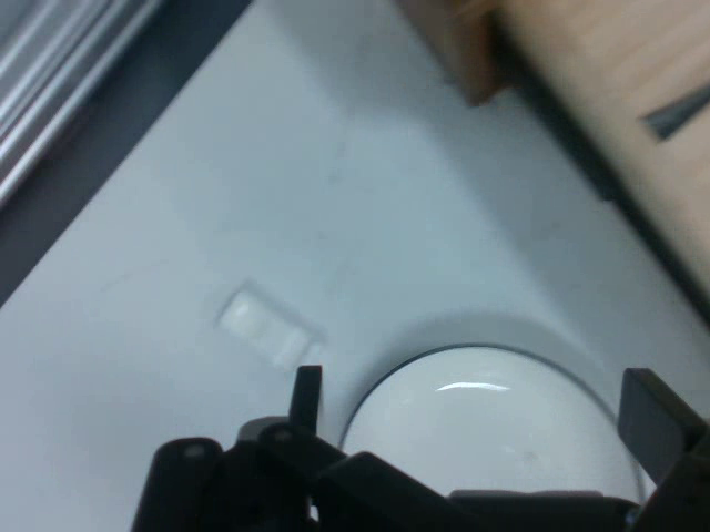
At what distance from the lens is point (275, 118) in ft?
1.58

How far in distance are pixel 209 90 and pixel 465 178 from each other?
200mm

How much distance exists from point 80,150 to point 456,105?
28.8 cm

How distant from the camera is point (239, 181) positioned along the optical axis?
0.48 m

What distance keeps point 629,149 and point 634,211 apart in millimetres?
60

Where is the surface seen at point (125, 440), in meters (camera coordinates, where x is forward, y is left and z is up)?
(0.481, 0.163, -0.125)

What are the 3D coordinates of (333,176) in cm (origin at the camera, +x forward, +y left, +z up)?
(46.7, 1.6, 6.2)

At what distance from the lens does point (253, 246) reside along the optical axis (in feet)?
1.56

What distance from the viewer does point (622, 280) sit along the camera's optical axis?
419 mm

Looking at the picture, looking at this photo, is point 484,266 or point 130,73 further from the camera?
point 130,73

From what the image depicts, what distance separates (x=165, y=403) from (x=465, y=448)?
21.0 centimetres

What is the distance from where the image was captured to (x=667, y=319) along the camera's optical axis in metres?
0.41

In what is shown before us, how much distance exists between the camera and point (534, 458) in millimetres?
416

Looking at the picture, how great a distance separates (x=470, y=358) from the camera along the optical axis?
0.43m

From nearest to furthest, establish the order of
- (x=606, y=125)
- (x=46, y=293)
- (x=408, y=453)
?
(x=606, y=125), (x=408, y=453), (x=46, y=293)

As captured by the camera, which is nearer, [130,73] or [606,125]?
[606,125]

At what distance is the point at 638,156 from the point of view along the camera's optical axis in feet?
1.05

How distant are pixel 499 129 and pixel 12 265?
14.90 inches

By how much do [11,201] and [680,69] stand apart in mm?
485

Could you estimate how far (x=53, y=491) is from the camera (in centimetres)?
48.8

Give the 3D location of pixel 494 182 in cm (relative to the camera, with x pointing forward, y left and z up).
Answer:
(44.3, -9.1, 5.5)

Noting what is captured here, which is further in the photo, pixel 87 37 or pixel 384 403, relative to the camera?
pixel 87 37

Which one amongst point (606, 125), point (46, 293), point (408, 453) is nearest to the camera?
point (606, 125)
